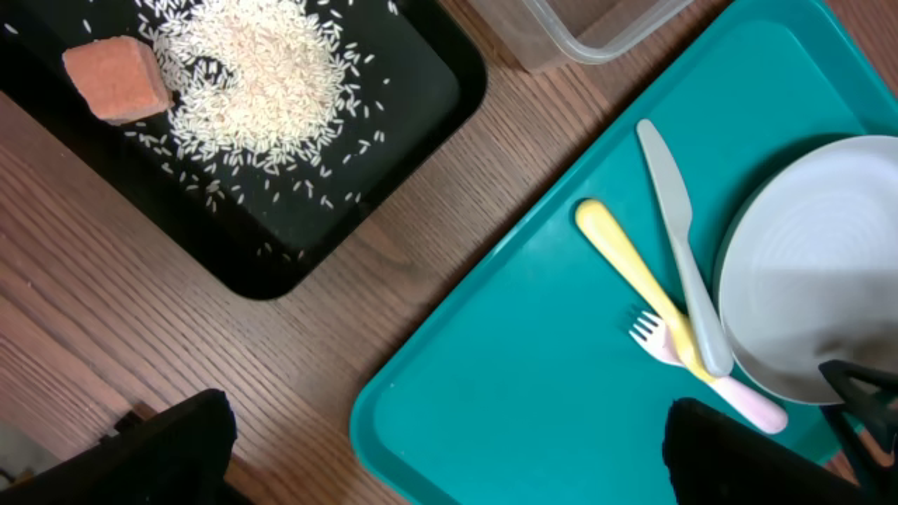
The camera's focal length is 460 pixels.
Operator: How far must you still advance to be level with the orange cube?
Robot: Close to 0.181 m.
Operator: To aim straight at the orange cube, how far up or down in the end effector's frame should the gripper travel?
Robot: 0.057 m up relative to the gripper axis.
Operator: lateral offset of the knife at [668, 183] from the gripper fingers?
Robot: Should be 0.143 m right.
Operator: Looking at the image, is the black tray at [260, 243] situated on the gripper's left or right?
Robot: Should be left.
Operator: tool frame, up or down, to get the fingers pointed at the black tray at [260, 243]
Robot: The gripper should go down.
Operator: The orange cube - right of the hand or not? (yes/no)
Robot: no
